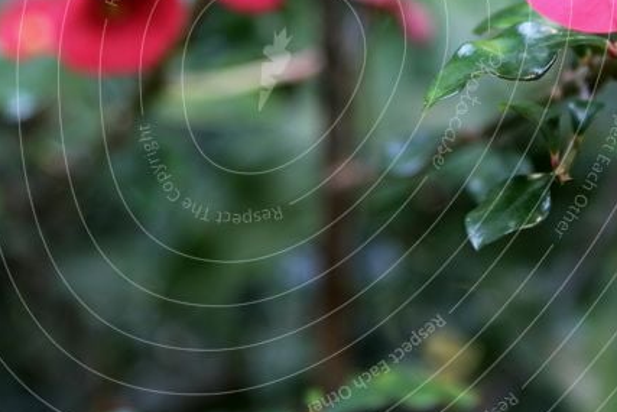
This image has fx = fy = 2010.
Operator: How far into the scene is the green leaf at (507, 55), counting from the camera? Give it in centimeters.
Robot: 22.0 cm.
